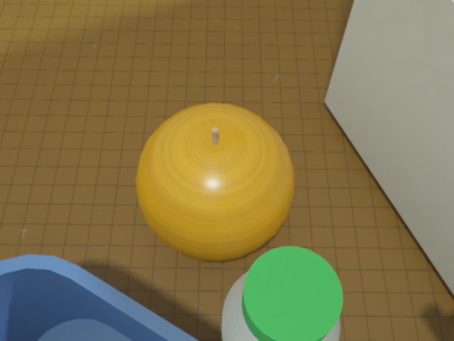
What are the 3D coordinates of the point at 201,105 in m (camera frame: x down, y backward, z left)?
(-0.032, -0.246, 0.013)

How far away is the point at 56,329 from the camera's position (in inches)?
9.78

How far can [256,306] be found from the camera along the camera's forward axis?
0.489ft

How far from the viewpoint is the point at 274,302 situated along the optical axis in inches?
5.90

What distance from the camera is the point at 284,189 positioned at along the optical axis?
232 millimetres

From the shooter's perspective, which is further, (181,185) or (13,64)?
(13,64)

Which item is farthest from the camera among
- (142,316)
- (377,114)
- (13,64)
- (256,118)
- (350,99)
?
(13,64)

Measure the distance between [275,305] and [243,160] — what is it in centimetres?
8.3

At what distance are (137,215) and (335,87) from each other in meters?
0.137

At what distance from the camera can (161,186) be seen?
0.729 feet

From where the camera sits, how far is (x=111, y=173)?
0.296 metres

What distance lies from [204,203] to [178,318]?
0.074m

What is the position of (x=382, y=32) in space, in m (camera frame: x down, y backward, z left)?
(-0.064, -0.233, -0.072)

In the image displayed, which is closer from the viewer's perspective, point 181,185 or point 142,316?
point 142,316

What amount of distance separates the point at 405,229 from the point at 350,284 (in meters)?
0.047

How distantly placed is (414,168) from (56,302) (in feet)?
0.593

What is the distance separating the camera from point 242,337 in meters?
0.166

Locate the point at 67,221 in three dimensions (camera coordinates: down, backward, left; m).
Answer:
(0.028, -0.281, 0.089)

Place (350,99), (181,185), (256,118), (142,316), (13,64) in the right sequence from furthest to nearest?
(13,64)
(350,99)
(256,118)
(181,185)
(142,316)

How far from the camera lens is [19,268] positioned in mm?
184

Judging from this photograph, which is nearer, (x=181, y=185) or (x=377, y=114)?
(x=181, y=185)

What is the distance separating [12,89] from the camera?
12.84 inches

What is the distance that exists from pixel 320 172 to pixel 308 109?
0.047 metres
